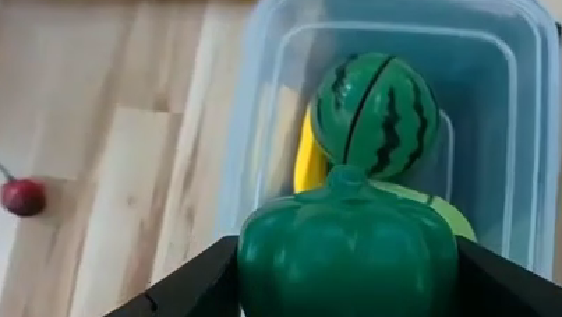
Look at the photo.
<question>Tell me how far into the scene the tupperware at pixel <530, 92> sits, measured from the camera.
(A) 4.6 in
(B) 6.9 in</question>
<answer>(B) 6.9 in</answer>
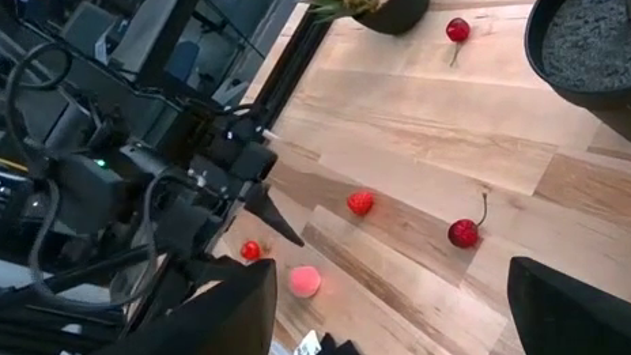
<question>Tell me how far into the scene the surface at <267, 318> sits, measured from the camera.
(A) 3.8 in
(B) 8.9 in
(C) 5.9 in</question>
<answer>(A) 3.8 in</answer>
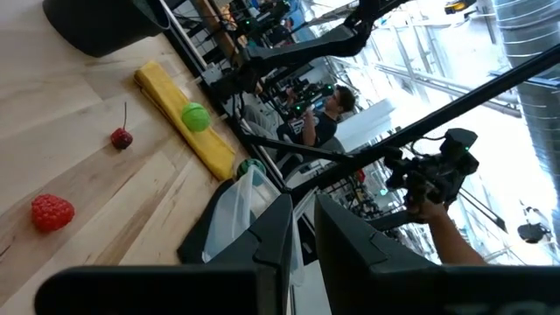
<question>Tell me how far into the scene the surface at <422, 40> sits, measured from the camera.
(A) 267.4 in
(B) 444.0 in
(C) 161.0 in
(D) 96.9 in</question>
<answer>(C) 161.0 in</answer>
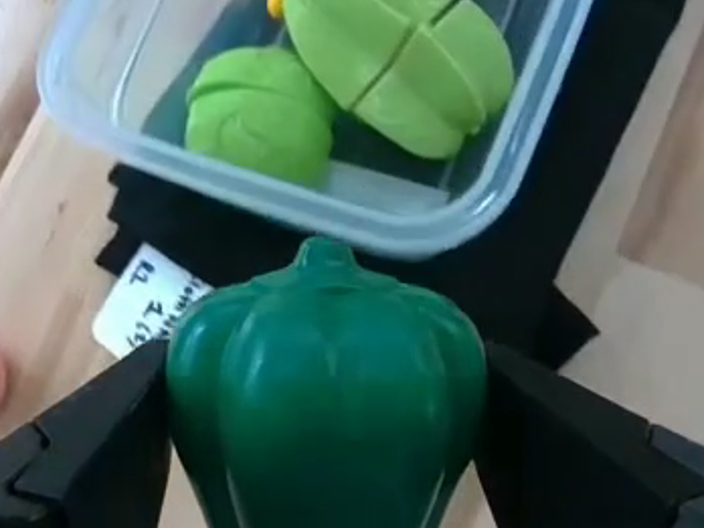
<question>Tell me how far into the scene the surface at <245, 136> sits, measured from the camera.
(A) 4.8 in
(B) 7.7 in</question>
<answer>(B) 7.7 in</answer>
